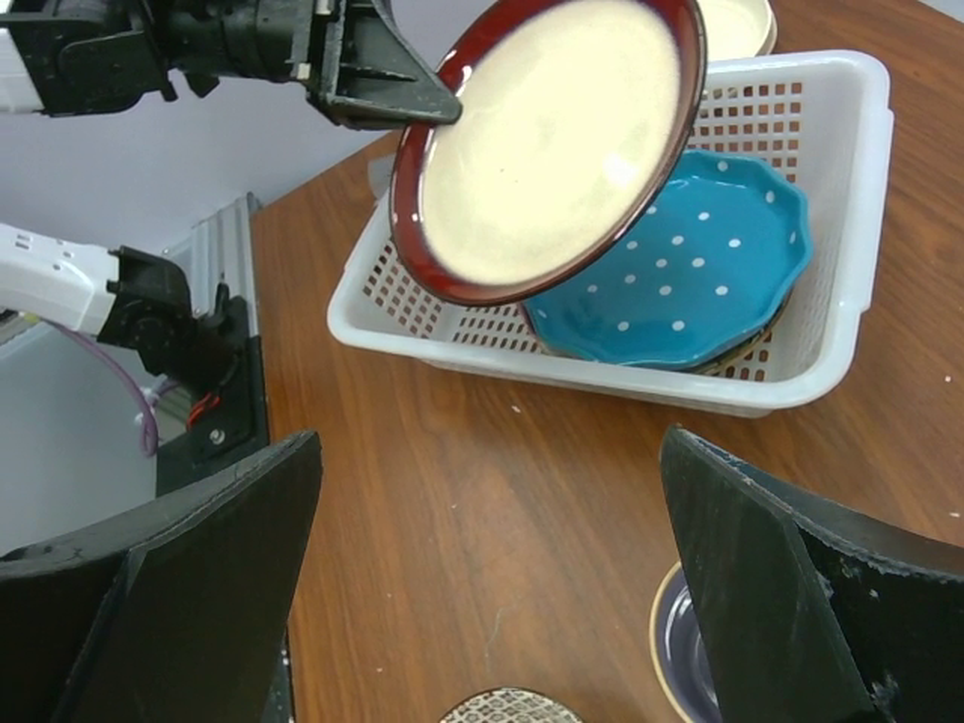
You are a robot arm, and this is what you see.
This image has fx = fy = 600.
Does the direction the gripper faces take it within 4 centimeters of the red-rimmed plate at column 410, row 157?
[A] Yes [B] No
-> B
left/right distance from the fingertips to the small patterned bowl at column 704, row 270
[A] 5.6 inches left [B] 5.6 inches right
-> B
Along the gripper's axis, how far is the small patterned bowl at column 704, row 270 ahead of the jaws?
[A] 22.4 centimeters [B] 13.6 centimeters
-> A
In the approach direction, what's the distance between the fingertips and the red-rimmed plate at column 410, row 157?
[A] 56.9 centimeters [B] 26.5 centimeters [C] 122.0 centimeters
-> B
